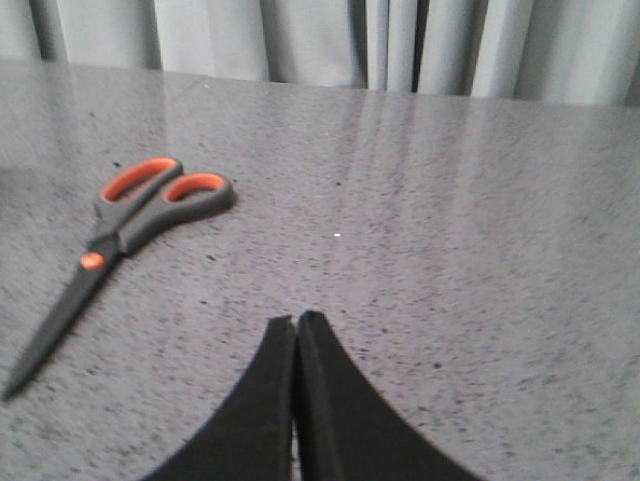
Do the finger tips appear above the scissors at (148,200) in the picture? No.
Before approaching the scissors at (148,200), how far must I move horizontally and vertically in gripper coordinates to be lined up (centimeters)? In the tool frame, pointing the fingers straight at the scissors at (148,200) calls for a shift of 8.9 centimeters left and 3.5 centimeters down.
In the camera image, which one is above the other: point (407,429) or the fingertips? The fingertips appear above point (407,429) in the camera image.
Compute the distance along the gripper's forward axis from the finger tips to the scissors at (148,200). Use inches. The scissors at (148,200) lies ahead of the gripper tips, along the gripper axis, by 8.0 inches.
